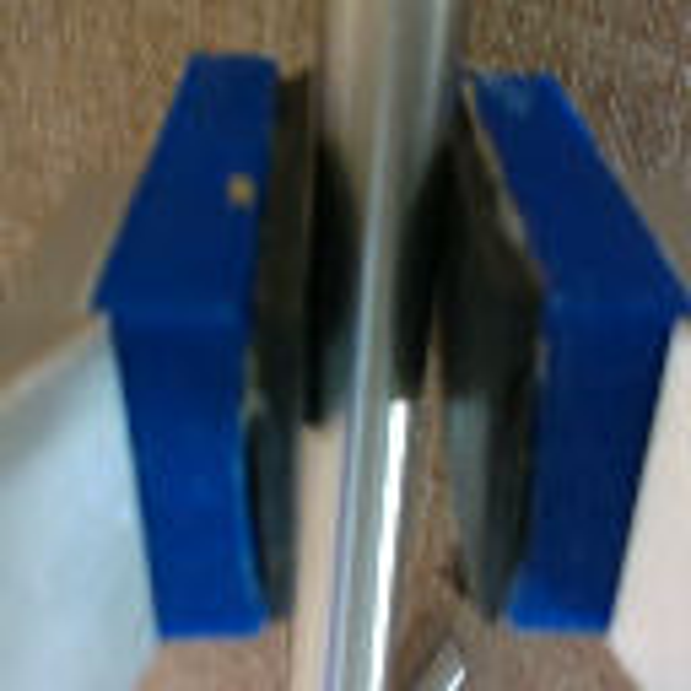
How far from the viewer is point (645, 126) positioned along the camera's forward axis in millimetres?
189

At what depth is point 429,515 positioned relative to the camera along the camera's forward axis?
0.880ft

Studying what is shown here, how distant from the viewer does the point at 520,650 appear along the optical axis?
26.6cm

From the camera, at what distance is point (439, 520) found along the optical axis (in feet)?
0.878

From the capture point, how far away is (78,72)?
188 mm

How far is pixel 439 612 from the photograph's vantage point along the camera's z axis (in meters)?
0.273

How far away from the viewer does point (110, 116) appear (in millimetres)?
186

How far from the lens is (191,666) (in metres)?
0.293

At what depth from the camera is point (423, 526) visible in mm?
271
